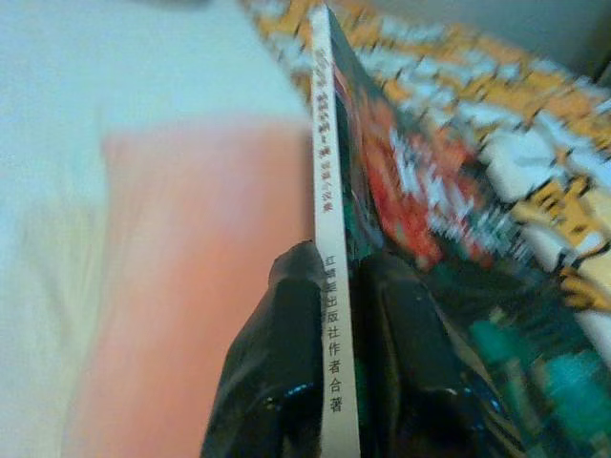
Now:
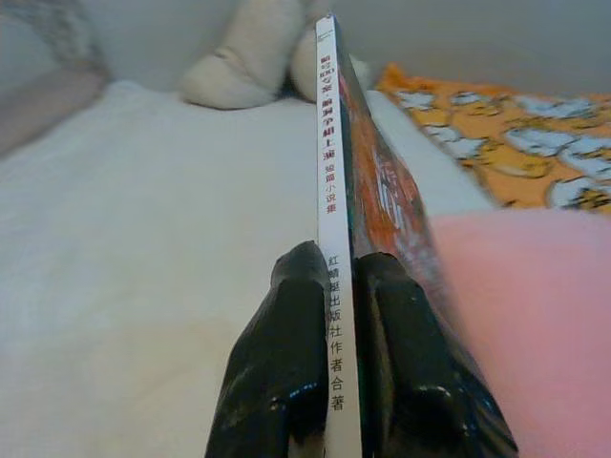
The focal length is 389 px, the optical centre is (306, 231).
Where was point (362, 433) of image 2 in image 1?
on the gripper
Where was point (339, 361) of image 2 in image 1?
moved
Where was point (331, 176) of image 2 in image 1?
moved
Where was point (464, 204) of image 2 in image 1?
[281, 120]
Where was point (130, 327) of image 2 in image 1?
out of view
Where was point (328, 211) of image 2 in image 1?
moved
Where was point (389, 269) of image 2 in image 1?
on the gripper
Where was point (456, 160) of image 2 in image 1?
[290, 73]
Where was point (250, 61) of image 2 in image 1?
out of view
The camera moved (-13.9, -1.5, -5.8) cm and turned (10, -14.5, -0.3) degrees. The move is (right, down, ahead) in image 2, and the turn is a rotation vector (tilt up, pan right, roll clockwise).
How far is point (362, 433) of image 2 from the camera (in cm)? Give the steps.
Match in image 1: it moves with the camera, so can't triangulate
Depth ≈ 6.6 cm
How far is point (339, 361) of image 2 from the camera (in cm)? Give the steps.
Match in image 1: it moved, so can't triangulate
Depth ≈ 7.3 cm
